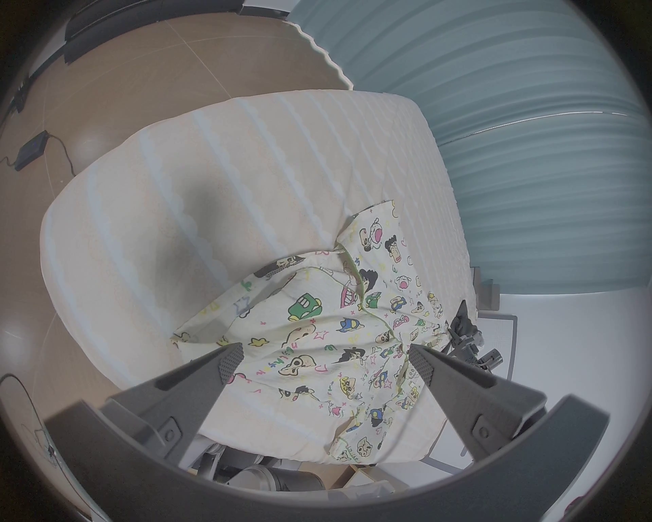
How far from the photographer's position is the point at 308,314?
0.749 ft

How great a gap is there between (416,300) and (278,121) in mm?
510

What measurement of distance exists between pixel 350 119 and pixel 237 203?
13.79 inches

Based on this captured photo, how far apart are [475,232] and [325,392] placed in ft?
5.752

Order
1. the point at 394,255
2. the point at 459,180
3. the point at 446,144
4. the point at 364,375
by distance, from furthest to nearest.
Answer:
the point at 459,180 → the point at 446,144 → the point at 394,255 → the point at 364,375

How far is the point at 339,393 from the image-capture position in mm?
265

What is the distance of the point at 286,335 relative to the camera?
210 millimetres

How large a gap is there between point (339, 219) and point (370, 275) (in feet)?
0.374

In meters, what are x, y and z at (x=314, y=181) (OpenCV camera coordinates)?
(-0.019, -0.127, 0.269)

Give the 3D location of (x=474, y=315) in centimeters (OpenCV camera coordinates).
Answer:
(122.8, 45.3, 114.4)

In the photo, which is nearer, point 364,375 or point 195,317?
point 195,317

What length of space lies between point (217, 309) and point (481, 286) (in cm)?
232.8

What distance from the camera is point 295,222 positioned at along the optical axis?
0.802 ft

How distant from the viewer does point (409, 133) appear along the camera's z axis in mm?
572

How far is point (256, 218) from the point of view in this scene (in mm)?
209

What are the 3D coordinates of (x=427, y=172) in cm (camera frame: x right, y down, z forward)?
(44.2, -38.4, 64.8)

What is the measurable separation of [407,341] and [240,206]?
1.550 ft

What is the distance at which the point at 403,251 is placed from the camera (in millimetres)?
416

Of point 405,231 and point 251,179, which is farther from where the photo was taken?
point 405,231

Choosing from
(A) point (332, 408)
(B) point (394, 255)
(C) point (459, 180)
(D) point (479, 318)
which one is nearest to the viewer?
(A) point (332, 408)

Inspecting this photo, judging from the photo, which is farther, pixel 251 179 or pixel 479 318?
pixel 479 318

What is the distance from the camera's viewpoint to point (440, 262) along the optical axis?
25.25 inches

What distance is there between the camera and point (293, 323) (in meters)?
0.219
